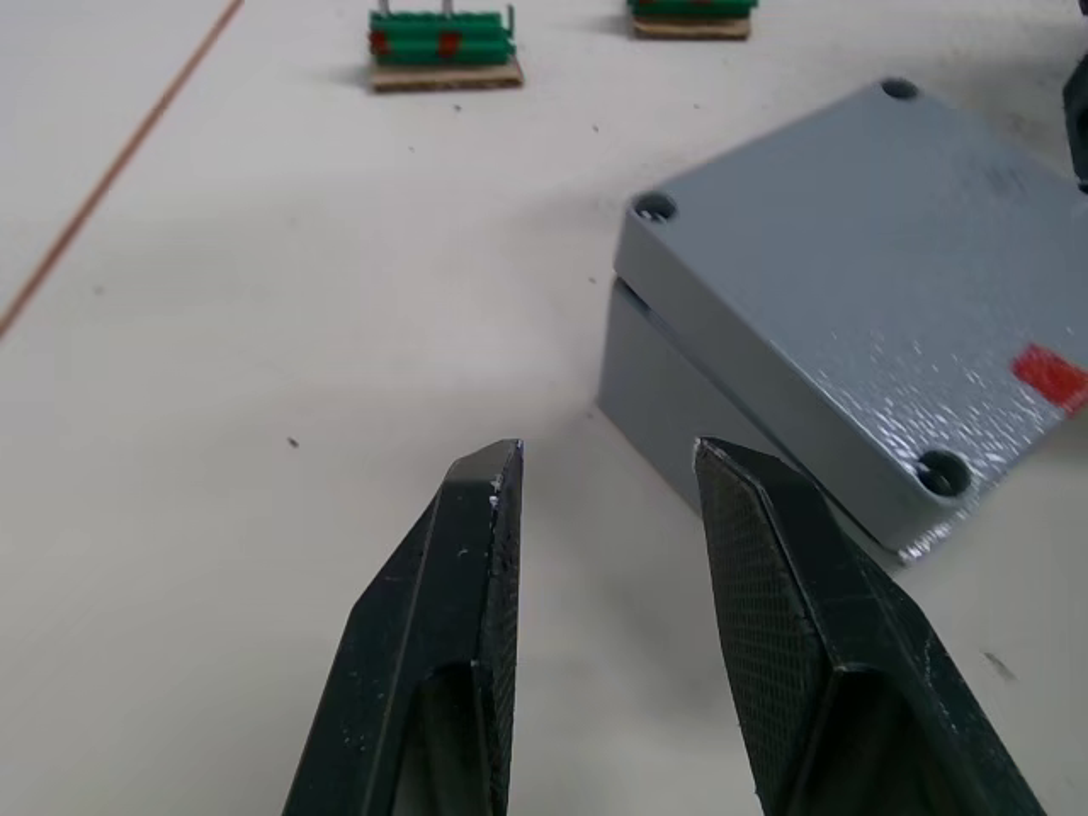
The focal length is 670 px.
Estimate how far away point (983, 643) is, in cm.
13.6
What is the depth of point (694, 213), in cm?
12.0
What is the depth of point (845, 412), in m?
0.100
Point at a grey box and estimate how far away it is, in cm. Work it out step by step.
Pixel: (833, 296)
Endpoints: (620, 242), (1027, 353)
Apparent size = √((1027 − 620)² + (353 − 242)²) = 422 px
Actual size ≈ 7.0 cm
Depth = focal length × actual size / apparent size = 670 × 7.0 / 422 = 11.1 cm
